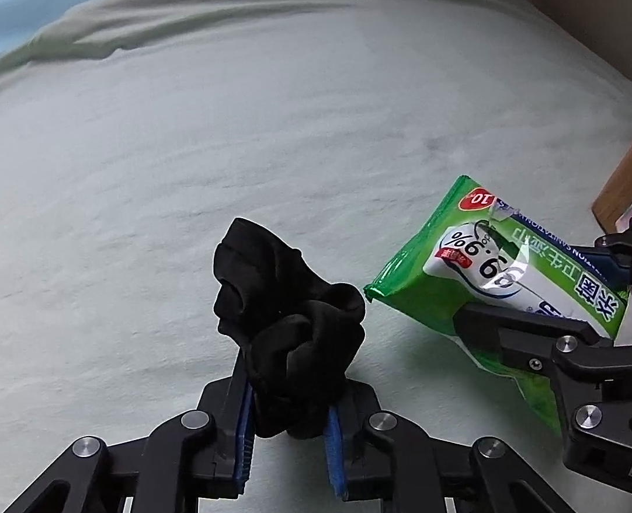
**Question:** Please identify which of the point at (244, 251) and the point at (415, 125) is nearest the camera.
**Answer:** The point at (244, 251).

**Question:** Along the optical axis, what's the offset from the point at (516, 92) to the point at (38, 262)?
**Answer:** -13.0 cm.

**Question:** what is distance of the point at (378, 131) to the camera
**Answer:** 22.7 cm.

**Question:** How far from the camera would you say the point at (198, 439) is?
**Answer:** 7.0 cm.

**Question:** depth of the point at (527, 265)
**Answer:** 11.2 cm.

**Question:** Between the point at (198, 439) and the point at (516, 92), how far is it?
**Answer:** 37.2 cm.

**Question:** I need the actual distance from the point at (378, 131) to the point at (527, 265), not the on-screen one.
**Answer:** 14.7 cm.

